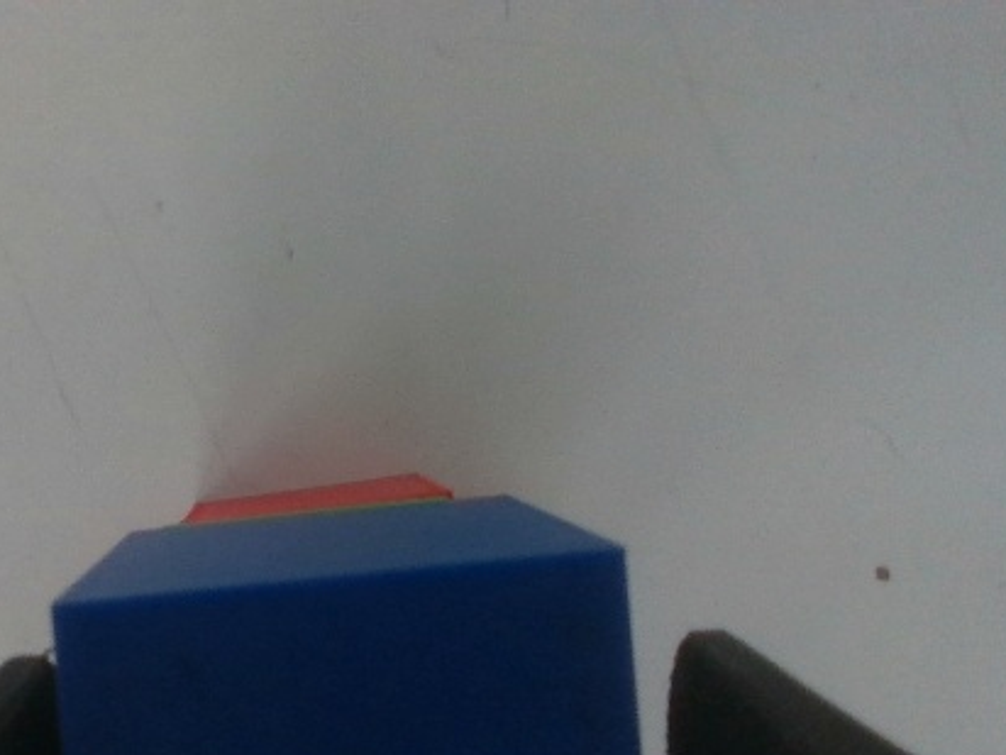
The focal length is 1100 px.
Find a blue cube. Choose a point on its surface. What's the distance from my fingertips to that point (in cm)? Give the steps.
Where the fingertips would meet: pixel (383, 711), depth ≈ 11.9 cm
Blue cube: pixel (350, 673), depth ≈ 10.2 cm
Forward = object depth - fingertip depth = 10.2 - 11.9 = -1.7 cm
Right of the fingertips ≈ -0.4 cm
Down from the fingertips ≈ -0.7 cm
Total distance = √(forward² + right² + down²) = √((-1.7)² + (-0.4)² + (-0.7)²) = 1.9 cm
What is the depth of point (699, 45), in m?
0.23
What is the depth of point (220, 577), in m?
0.11
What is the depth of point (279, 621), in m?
0.10
